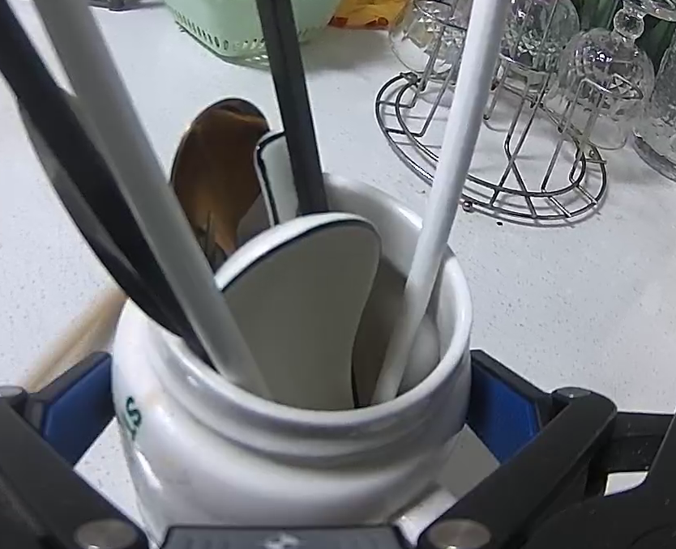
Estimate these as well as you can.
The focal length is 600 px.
How far is it from the surface at (569, 325) over to the surface at (668, 232)? (Unit: m) Just the number.
Answer:
0.141
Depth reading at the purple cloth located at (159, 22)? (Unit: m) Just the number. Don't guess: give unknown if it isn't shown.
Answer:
unknown
Locate a grey handle and estimate the distance from the camera (m). Don't guess: give unknown if it isn't shown.
Answer:
(81, 41), 0.057 m
From this vantage point, how far off is the white handle located at (478, 41)? (Unit: m) Just the number. Don't guess: give unknown if it isn't shown.
Answer:
0.094
Work out whether the surface at (335, 296) or the surface at (510, 194) is the more distant one.
Answer:
surface at (510, 194)
